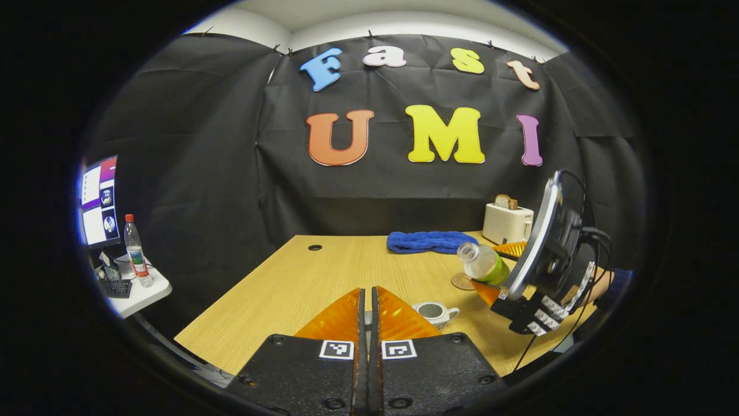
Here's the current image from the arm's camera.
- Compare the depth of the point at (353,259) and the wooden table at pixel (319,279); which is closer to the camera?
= wooden table at pixel (319,279)
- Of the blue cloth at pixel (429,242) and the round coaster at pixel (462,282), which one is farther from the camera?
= blue cloth
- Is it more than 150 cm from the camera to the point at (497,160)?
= No.
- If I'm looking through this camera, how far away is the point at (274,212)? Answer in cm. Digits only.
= 83.6
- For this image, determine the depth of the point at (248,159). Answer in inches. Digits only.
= 28.7
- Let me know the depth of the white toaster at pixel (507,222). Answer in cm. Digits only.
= 53.6
